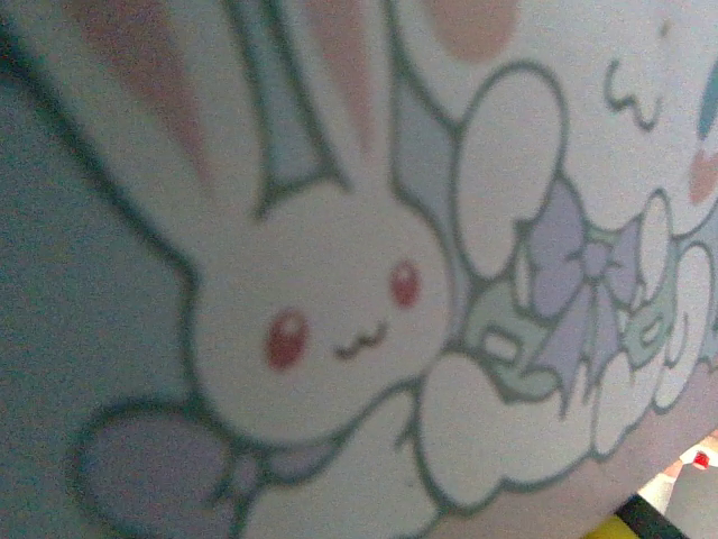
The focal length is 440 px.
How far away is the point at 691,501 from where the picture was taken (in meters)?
0.457

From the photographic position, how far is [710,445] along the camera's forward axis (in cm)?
34.2
